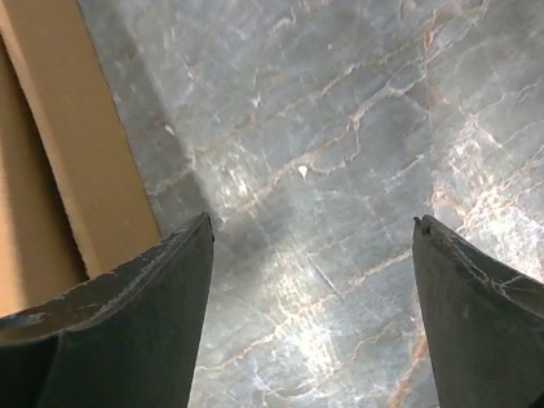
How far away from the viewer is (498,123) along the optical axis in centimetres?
24.2

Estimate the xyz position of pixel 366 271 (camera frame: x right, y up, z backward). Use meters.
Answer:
(0.052, -0.037, -0.277)

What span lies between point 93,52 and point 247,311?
0.172 metres

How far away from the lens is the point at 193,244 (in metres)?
0.127

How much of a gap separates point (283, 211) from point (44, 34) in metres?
0.150

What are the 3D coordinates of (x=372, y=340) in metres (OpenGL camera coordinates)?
(0.057, -0.076, -0.285)

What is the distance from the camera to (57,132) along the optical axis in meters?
0.241

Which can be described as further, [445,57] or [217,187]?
[217,187]

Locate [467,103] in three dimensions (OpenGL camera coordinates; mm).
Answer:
(98, 50, -244)

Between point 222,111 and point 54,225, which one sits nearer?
point 54,225

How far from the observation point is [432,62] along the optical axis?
9.61 inches

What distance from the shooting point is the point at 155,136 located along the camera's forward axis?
292 millimetres

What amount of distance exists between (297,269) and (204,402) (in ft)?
0.353

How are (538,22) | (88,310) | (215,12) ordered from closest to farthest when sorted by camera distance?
1. (88,310)
2. (538,22)
3. (215,12)

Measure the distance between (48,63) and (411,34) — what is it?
0.178 metres

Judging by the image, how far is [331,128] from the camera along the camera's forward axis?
265 millimetres

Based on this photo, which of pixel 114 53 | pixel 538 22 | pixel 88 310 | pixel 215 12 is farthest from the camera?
pixel 114 53

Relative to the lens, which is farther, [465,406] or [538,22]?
[538,22]

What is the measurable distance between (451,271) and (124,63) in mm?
237

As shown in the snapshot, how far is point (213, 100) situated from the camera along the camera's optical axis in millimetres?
278

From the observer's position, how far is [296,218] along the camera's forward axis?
11.06 inches

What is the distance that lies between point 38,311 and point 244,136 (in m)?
0.201

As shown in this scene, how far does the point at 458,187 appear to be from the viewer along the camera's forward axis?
254mm
